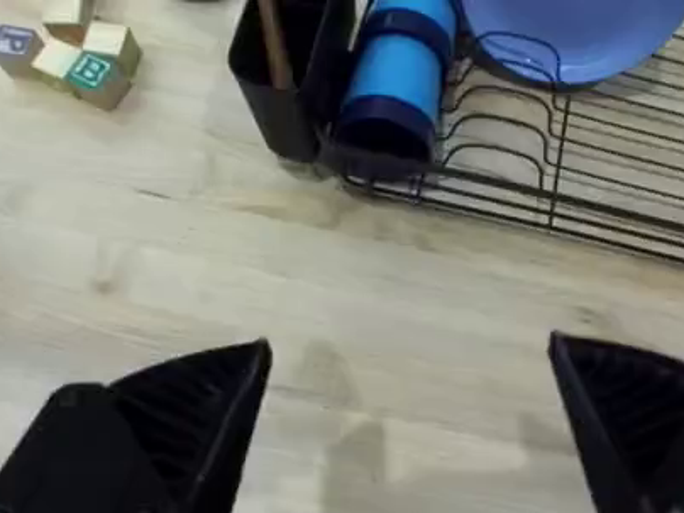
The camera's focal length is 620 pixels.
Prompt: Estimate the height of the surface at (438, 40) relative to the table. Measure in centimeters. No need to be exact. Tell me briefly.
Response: It's 8 cm up.

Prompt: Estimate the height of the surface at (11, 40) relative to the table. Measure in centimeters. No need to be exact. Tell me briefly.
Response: Its height is 3 cm.

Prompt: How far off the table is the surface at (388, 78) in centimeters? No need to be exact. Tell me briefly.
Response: Its height is 9 cm.

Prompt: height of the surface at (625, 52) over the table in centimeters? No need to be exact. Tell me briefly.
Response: Its height is 5 cm.

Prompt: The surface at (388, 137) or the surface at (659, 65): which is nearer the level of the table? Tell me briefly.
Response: The surface at (659, 65) is lower.

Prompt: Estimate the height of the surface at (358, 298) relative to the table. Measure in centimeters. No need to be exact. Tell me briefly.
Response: Its height is 0 cm.

